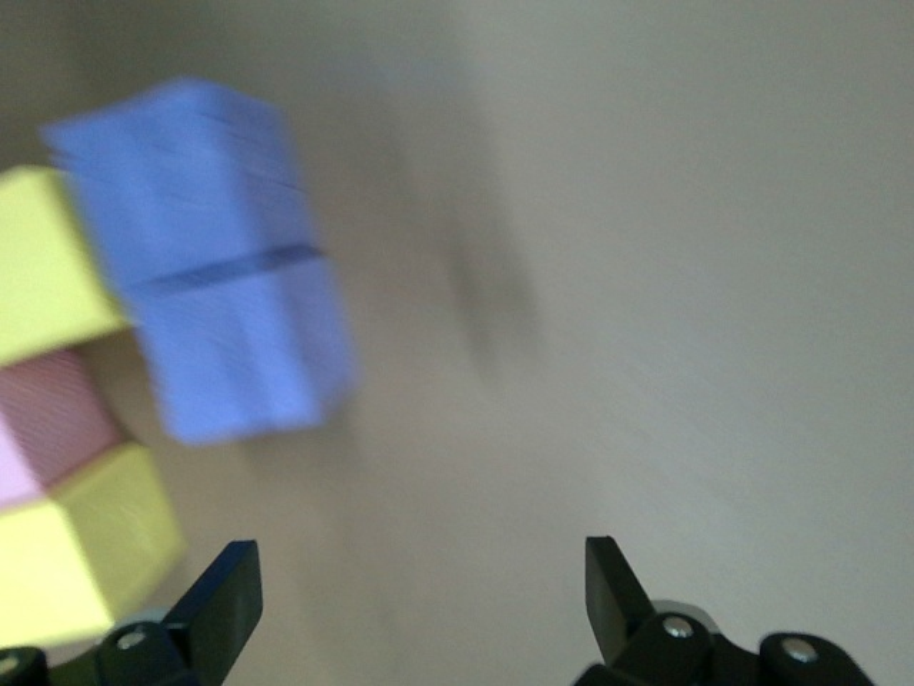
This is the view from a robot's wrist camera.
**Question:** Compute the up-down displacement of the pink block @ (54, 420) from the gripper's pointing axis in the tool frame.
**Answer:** 1.5 cm up

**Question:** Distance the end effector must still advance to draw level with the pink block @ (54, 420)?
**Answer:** 9.1 cm

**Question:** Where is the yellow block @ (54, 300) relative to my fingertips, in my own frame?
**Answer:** 14.0 cm left, 7.1 cm up, 5.0 cm forward

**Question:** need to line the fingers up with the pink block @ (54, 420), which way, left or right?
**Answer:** Left

